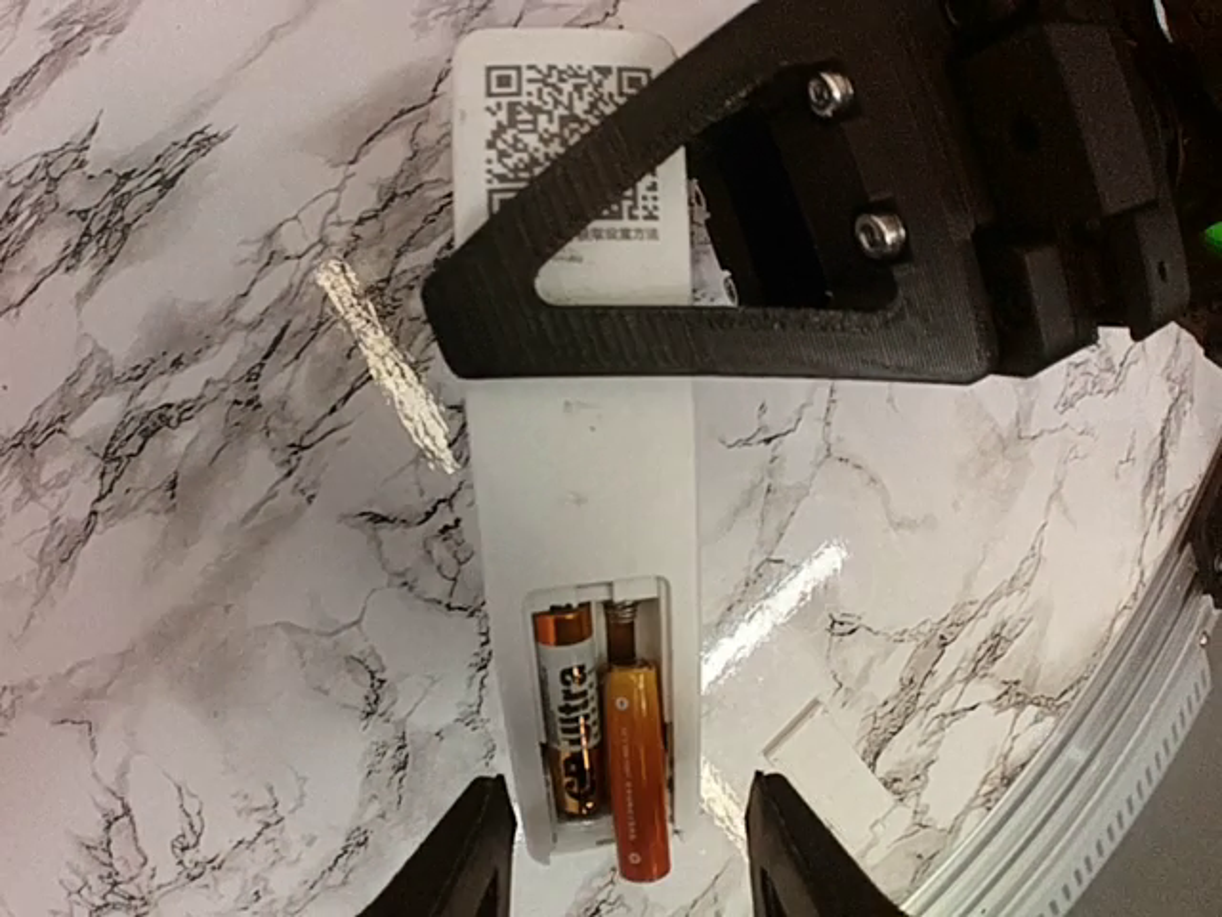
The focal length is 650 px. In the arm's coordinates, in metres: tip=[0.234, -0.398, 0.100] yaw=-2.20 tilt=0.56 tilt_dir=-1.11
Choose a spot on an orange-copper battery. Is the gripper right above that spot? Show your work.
Orange-copper battery: pixel (566, 648)
Where the gripper would land: (610, 780)
Offset right in the image: about -0.008 m
Offset up in the image: about 0.024 m
Image right, in the arm's axes = (cos(yaw), sin(yaw)) = (cos(-2.20), sin(-2.20)) = (-0.589, -0.808)
Image up, in the arm's axes = (-sin(yaw), cos(yaw)) = (0.808, -0.589)
Move = offset right * image right + offset up * image up = -0.008 * (-0.589, -0.808) + 0.024 * (0.808, -0.589) = (0.024, -0.008) m
New position = tip + move = (0.234, -0.398) + (0.024, -0.008) = (0.258, -0.406) m
Distance to move = sqrt(0.024^2 + (-0.008)^2) = 0.025 m
Lined up (within 0.02 m)? 0.025 >= 0.02, so no
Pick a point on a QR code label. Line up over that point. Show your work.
QR code label: pixel (541, 104)
Where the gripper would land: (610, 780)
Offset right in the image: about -0.015 m
Offset up in the image: about 0.105 m
Image right, in the arm's axes = (cos(yaw), sin(yaw)) = (cos(-2.20), sin(-2.20)) = (-0.589, -0.808)
Image up, in the arm's axes = (-sin(yaw), cos(yaw)) = (0.808, -0.589)
Move = offset right * image right + offset up * image up = -0.015 * (-0.589, -0.808) + 0.105 * (0.808, -0.589) = (0.094, -0.050) m
New position = tip + move = (0.234, -0.398) + (0.094, -0.050) = (0.328, -0.448) m
Distance to move = sqrt(0.094^2 + (-0.050)^2) = 0.106 m
Lined up before moving (within 0.02 m)? 0.106 >= 0.02, so no
